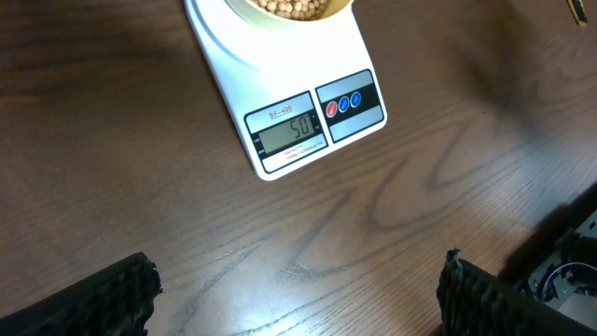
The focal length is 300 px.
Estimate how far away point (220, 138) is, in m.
0.27
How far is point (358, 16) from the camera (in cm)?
32.9
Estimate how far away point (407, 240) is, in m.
0.34
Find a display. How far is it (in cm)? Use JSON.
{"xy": [293, 130], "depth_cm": 27.4}
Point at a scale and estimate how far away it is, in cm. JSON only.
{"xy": [295, 74], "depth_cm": 27.2}
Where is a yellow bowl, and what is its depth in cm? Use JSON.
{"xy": [256, 15], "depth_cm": 21.1}
